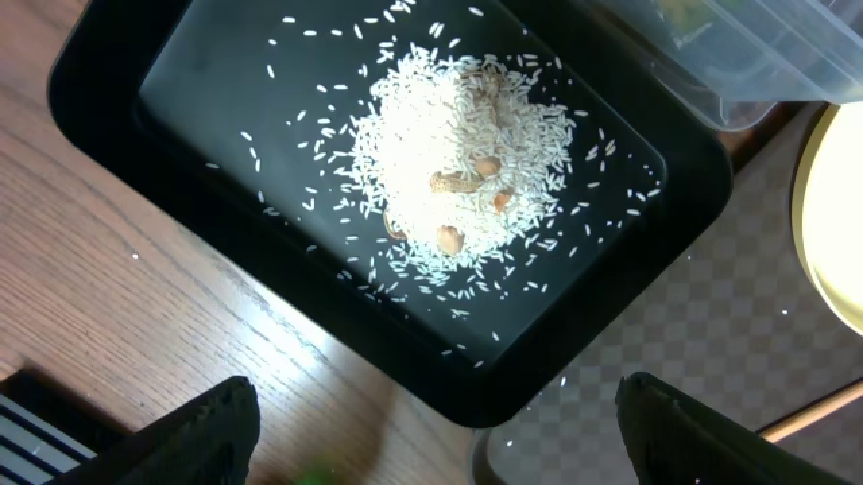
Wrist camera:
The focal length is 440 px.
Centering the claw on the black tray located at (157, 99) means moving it 6 inches left and 2 inches up.
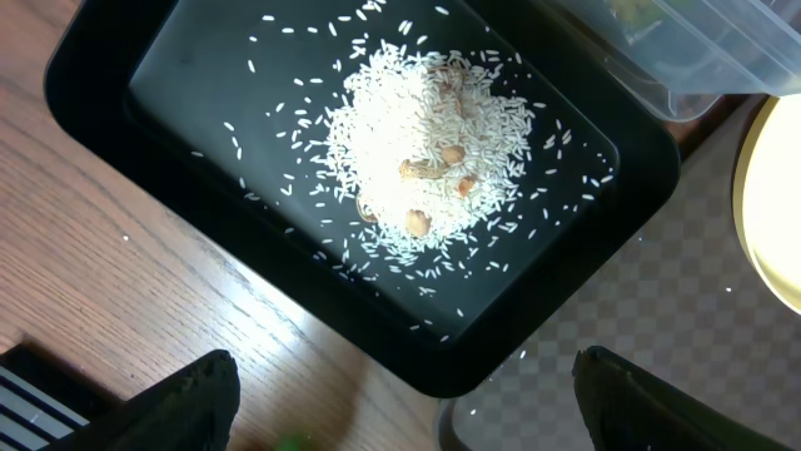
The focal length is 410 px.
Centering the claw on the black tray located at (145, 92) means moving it 6 inches left and 2 inches up.
